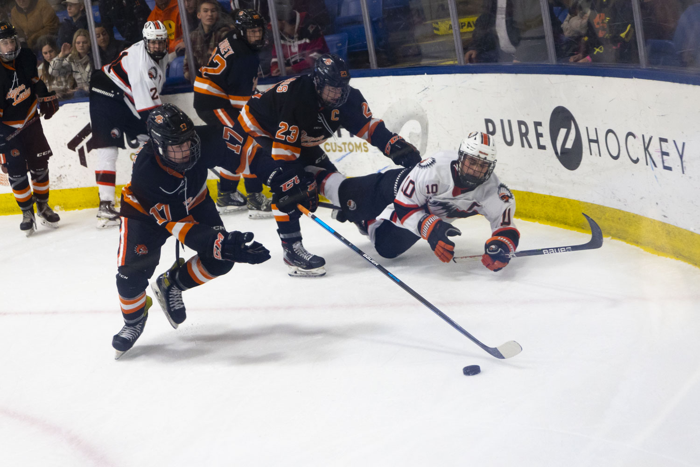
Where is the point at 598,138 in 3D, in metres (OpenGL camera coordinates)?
(1.34, 0.51, -7.28)

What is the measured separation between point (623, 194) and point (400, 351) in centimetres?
218

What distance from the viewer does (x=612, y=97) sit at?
22.8 feet

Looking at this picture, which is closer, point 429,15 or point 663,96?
point 663,96

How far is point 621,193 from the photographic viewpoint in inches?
282

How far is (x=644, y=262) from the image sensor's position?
6527 millimetres

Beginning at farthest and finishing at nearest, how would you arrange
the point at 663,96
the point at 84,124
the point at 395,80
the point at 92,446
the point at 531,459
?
the point at 84,124 → the point at 395,80 → the point at 663,96 → the point at 92,446 → the point at 531,459

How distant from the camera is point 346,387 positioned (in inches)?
196

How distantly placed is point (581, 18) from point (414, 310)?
208cm

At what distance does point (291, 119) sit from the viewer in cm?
724

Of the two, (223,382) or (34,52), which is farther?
(34,52)

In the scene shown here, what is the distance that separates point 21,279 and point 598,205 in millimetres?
3598

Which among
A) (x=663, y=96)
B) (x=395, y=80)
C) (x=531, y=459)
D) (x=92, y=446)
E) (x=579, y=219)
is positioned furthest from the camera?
(x=395, y=80)

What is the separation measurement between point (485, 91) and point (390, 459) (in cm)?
468

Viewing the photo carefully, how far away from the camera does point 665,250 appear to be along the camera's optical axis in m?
6.62

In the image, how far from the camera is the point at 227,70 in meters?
9.55

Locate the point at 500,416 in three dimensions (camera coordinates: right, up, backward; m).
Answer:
(0.48, -0.58, -4.31)

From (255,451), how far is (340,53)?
611 cm

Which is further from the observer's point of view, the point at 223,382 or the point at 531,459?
the point at 223,382

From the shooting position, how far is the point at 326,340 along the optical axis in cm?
585

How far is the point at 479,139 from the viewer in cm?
626

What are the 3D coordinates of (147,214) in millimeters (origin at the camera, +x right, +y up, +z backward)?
(-871, 83, -5840)

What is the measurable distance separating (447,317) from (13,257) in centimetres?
487
